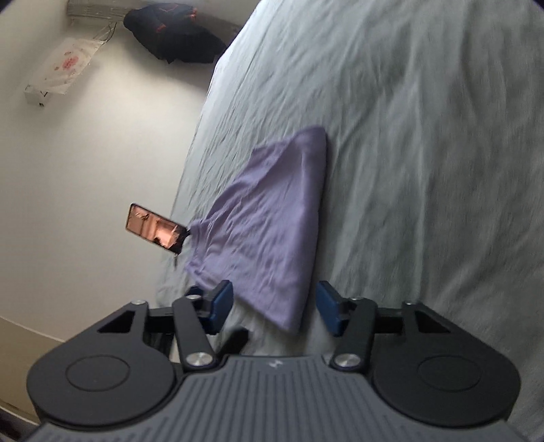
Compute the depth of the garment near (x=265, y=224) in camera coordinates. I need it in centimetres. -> approximately 25.9 cm
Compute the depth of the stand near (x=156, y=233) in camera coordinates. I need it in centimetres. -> approximately 59.2 cm
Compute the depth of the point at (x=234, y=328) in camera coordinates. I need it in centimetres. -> approximately 26.8 cm
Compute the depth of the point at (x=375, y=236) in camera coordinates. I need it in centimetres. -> approximately 12.8 cm
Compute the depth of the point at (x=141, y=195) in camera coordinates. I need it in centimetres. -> approximately 184.8 cm
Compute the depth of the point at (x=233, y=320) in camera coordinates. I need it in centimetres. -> approximately 28.1 cm
